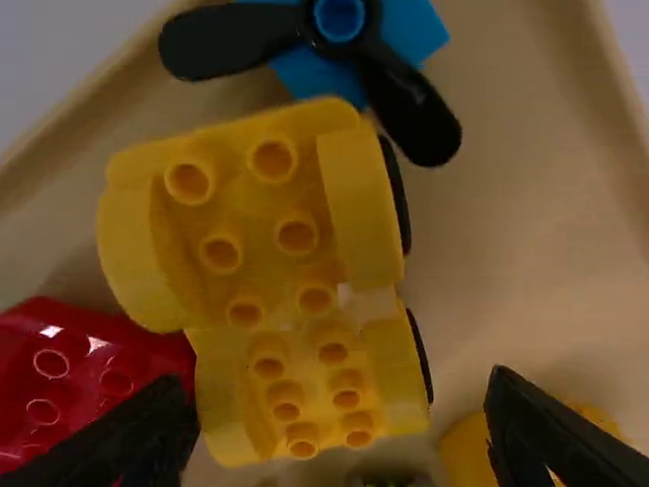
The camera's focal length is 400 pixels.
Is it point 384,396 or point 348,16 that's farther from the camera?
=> Point 384,396
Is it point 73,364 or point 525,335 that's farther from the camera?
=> Point 525,335
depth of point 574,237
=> About 11.6 cm
